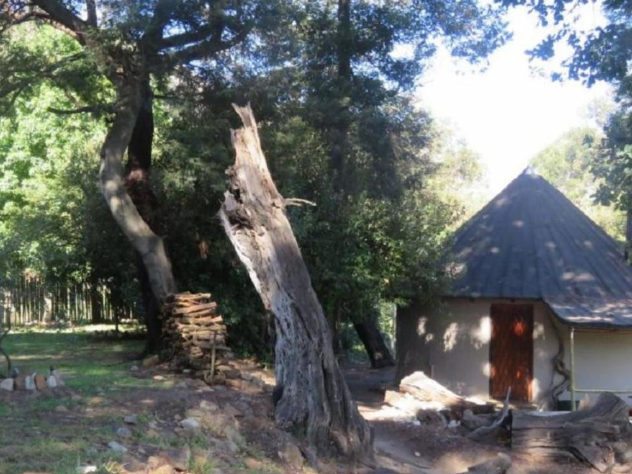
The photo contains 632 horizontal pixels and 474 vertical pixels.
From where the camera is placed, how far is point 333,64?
64.7ft

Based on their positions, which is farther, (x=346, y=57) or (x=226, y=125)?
(x=346, y=57)

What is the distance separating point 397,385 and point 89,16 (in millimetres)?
10932

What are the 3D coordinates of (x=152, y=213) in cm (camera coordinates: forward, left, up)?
(1705, 334, 49)

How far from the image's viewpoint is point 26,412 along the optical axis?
961cm

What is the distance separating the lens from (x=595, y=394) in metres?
17.1

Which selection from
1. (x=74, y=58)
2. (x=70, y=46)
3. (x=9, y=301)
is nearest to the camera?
(x=9, y=301)

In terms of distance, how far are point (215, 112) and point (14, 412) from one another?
333 inches

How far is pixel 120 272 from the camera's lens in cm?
1991

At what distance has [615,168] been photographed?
1263 centimetres

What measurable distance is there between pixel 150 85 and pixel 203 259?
3.80 meters

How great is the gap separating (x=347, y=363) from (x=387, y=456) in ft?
47.5

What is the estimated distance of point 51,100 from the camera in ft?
95.5

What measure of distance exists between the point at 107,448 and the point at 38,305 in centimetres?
1793

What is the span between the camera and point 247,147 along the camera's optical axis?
1200 cm

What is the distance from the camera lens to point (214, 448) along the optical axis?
974 centimetres

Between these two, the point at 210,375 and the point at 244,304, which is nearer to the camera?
the point at 210,375

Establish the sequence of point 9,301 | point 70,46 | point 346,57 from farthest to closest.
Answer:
1. point 70,46
2. point 346,57
3. point 9,301

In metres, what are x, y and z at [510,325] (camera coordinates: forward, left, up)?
(20.08, -4.68, -2.13)

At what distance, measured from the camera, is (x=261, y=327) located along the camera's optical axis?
58.8 ft

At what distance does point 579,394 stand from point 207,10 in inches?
466

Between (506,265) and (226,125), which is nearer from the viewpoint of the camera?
(226,125)

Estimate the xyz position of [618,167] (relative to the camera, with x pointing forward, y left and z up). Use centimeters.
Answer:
(1259, -458, 105)
